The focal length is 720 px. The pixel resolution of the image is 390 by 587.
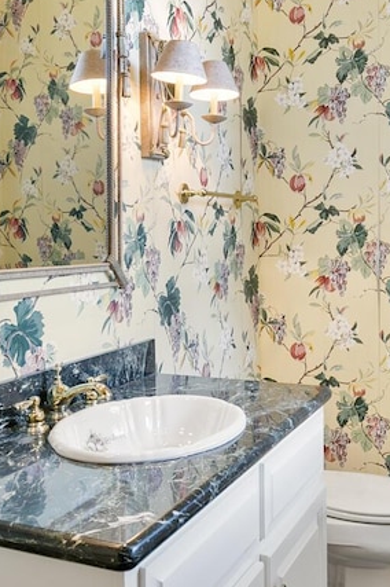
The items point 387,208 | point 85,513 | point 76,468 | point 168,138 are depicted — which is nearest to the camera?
point 85,513

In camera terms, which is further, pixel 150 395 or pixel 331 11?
pixel 331 11

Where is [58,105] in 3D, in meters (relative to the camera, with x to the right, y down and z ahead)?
(-0.31, -0.43, 1.63)

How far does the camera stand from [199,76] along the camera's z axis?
187cm

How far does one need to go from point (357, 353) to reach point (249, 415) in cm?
125

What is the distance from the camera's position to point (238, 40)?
258 cm

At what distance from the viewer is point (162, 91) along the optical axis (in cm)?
199

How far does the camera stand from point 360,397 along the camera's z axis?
2.70 metres

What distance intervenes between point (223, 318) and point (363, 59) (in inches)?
42.8

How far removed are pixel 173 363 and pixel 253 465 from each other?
85 centimetres

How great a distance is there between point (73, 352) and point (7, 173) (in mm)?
456

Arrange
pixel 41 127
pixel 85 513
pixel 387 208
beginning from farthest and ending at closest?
pixel 387 208
pixel 41 127
pixel 85 513

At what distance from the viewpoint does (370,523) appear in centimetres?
211

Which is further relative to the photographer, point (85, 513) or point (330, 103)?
point (330, 103)

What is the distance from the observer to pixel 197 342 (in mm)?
2322

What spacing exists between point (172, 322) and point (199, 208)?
405 mm

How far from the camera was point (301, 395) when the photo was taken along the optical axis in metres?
1.70

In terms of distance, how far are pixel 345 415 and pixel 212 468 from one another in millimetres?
1599

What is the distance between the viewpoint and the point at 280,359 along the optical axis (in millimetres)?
2835

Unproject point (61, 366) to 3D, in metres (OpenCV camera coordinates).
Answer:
(-0.30, 0.16, 1.66)

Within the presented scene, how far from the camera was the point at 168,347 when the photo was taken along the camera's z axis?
84.1 inches

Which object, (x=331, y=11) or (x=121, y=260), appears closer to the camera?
(x=121, y=260)

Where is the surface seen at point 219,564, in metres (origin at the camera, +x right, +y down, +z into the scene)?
(0.04, 0.45, 1.26)
